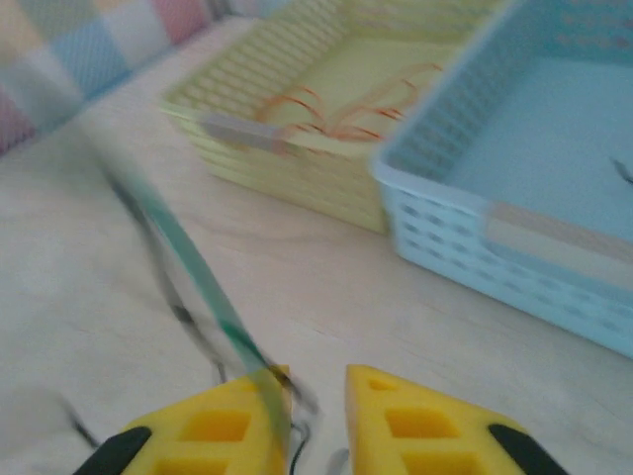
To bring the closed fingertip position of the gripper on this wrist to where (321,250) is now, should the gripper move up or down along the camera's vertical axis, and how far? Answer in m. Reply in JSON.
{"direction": "up", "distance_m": 0.026}

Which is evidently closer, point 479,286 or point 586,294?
point 586,294

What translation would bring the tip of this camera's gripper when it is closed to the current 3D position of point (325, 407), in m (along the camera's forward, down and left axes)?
(0.116, 0.056, -0.006)

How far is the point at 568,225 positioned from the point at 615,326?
66mm

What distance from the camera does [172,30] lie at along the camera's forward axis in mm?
661

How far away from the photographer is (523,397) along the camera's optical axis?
190mm

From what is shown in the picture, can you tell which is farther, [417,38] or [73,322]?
[417,38]

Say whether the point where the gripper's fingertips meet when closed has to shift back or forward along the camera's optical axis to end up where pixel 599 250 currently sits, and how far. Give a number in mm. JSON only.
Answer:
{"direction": "forward", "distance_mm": 47}

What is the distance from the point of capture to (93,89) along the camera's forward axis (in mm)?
603

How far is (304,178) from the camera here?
27.0cm

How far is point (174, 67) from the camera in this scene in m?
0.565

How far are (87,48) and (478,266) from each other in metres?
0.638

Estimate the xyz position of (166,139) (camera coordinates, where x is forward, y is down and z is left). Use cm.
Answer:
(43.4, -11.2, 16.3)

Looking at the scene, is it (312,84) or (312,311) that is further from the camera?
(312,84)

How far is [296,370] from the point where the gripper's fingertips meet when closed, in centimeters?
14.0

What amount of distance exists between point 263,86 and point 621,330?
0.351 meters

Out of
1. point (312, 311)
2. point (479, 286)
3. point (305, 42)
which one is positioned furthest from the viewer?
point (305, 42)

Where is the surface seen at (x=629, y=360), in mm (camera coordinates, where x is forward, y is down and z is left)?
(189, 60, -156)

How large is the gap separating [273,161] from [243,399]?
0.714ft

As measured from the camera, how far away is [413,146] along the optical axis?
0.228 metres

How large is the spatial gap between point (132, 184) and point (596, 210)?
1.290 ft

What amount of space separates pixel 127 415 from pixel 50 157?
14.77 inches

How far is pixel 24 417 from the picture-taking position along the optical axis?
246 millimetres

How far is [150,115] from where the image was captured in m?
0.482

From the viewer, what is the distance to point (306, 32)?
421 mm

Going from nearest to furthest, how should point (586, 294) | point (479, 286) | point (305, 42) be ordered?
1. point (586, 294)
2. point (479, 286)
3. point (305, 42)

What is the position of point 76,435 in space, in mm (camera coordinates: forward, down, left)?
(229, 117, 140)
